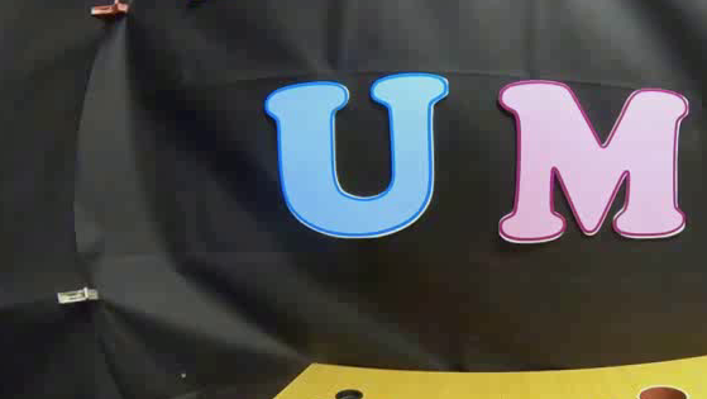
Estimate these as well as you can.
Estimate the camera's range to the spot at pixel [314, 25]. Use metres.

0.725

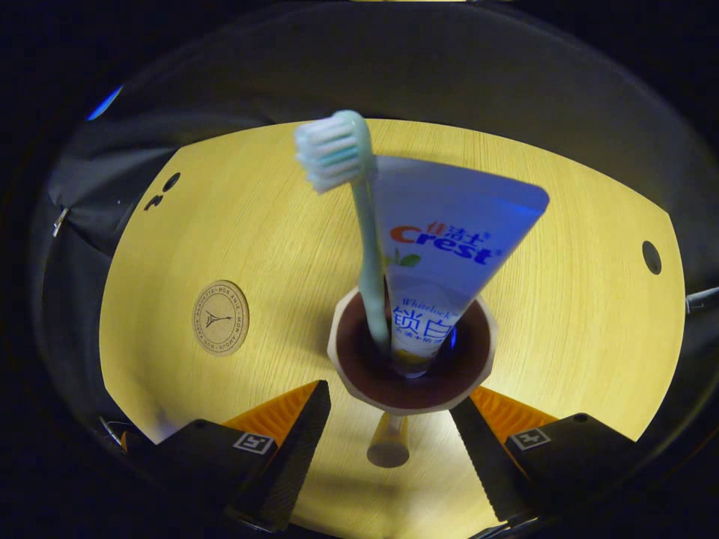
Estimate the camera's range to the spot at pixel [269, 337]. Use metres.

0.217

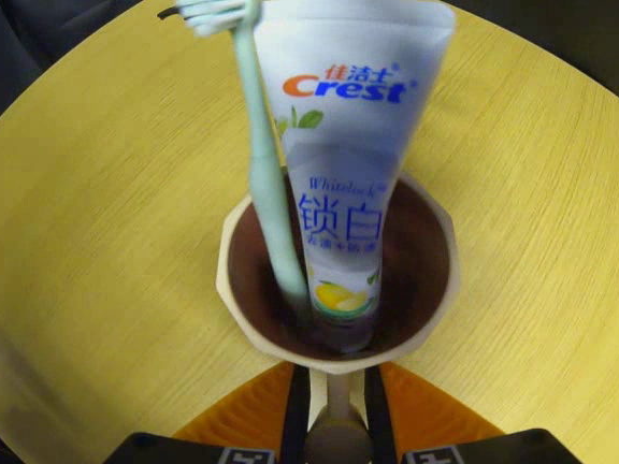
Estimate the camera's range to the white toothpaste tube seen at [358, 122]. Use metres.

0.072

